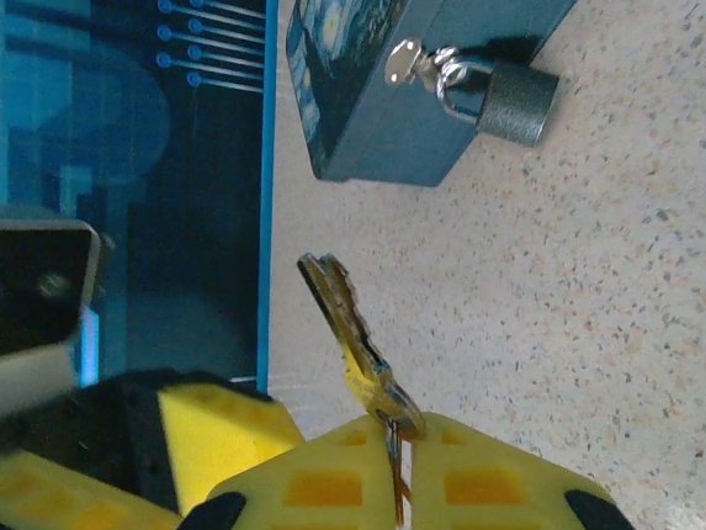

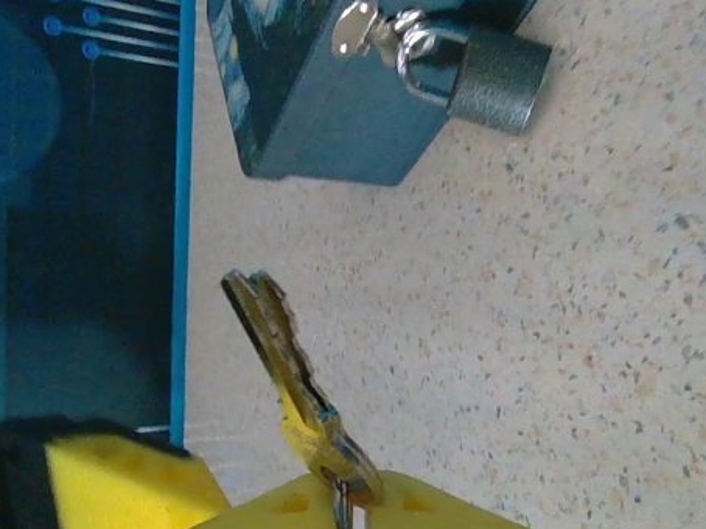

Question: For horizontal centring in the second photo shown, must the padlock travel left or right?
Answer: left

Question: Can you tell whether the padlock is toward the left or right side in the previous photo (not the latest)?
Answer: right

